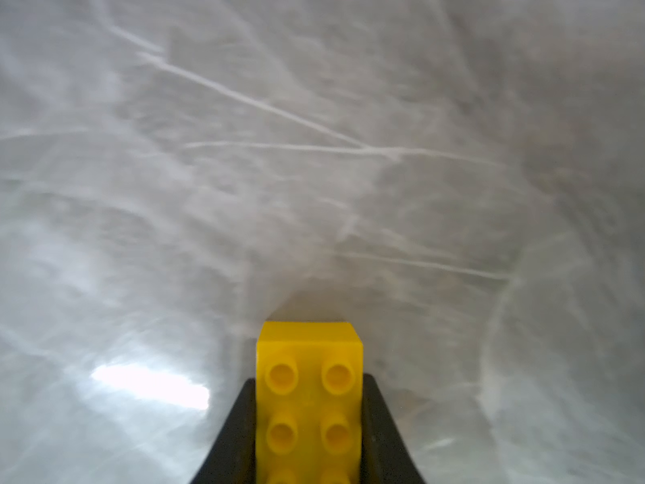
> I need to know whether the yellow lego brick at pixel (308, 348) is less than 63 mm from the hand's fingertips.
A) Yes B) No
A) Yes
